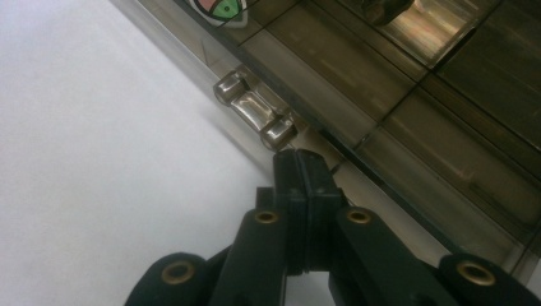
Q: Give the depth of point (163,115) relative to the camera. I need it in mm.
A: Roughly 121mm from the viewpoint.
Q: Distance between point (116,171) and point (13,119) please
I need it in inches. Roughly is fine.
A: 2in or so.
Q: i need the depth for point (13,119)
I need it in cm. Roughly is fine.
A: I'd say 12cm.
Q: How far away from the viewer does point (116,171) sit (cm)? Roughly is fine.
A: That's 11cm.
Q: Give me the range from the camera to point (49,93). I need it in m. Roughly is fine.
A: 0.12m, roughly.
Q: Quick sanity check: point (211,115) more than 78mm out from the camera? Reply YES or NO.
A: YES
